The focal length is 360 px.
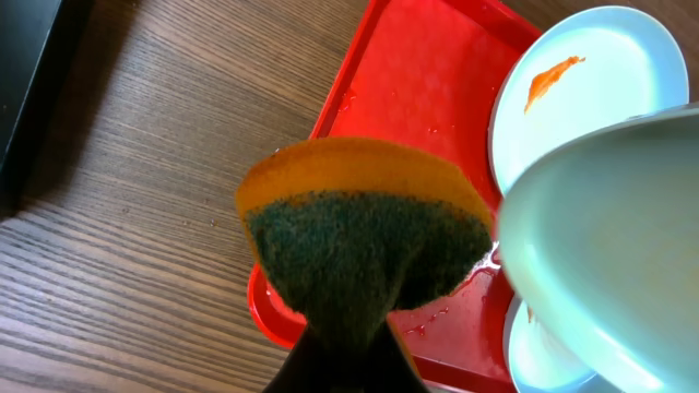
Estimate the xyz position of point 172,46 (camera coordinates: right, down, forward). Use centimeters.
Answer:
(-11.6, -9.9, 22.9)

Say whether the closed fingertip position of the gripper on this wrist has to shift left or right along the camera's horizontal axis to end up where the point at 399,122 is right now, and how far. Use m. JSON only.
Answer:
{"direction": "right", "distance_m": 0.038}

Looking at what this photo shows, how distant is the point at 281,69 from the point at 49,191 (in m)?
0.168

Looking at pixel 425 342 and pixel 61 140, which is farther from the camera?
pixel 425 342

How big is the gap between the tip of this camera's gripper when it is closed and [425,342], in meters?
0.241

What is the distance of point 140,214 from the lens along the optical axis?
23.8 cm

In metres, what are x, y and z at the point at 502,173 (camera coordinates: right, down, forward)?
(0.126, -0.021, 0.292)

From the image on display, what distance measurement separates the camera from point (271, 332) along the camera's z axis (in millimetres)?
249

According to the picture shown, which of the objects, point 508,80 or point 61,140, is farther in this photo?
point 508,80

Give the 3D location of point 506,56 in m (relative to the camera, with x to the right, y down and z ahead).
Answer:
(0.127, -0.116, 0.289)

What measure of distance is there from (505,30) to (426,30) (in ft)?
0.216

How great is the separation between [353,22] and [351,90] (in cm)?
4.8

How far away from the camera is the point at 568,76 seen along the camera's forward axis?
0.291 metres

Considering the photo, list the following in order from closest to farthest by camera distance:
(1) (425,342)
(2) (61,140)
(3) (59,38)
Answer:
(3) (59,38)
(2) (61,140)
(1) (425,342)

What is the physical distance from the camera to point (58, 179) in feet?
0.730

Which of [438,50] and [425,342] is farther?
[425,342]

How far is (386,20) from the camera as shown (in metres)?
0.260

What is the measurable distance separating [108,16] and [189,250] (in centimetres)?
15.7

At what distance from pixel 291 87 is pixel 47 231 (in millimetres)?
184

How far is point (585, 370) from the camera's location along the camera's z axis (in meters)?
0.362

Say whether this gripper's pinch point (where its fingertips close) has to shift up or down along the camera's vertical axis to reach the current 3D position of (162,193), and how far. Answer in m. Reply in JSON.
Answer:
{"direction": "up", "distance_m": 0.037}

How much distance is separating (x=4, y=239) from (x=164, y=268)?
93mm

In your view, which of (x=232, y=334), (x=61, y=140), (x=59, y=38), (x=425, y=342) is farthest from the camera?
(x=425, y=342)

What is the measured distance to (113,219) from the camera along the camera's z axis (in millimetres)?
234

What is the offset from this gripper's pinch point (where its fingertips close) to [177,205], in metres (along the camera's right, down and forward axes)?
(-0.118, -0.028, 0.148)

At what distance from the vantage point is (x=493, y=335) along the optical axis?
12.88 inches

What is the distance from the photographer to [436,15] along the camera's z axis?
10.60 inches
